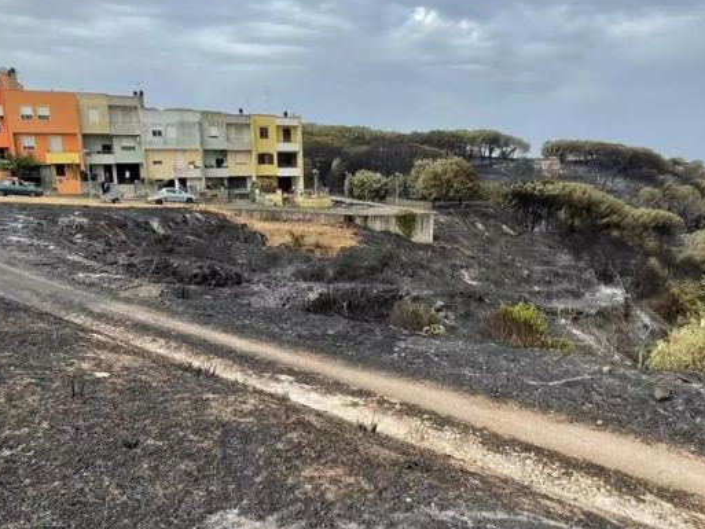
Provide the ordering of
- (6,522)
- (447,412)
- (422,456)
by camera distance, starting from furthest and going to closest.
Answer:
(447,412) → (422,456) → (6,522)

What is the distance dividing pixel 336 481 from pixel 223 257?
67.2ft

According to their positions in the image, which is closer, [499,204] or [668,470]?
[668,470]

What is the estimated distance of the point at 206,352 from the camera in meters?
8.82

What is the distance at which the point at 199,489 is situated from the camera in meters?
4.07

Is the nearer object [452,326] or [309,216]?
[452,326]

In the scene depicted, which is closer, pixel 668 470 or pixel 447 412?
pixel 668 470

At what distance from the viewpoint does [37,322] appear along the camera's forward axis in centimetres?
906

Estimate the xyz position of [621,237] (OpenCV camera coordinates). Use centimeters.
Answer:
(2584, -256, 4821)

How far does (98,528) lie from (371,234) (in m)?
31.6

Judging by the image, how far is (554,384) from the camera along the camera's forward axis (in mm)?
7644

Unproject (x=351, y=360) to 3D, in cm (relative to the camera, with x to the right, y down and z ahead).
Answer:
(1, 164, 883)

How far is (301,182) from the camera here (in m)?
55.4

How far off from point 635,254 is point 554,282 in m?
18.7

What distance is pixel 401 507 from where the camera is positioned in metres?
3.92

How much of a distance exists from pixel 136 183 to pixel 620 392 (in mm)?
46799

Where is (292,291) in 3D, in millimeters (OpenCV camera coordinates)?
(-1864, 904, 16846)

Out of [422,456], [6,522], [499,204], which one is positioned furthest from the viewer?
[499,204]

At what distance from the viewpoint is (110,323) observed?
10.1 m

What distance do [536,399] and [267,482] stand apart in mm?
4449

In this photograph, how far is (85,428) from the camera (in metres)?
4.99

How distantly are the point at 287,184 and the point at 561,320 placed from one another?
39335 millimetres

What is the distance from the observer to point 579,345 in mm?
15938
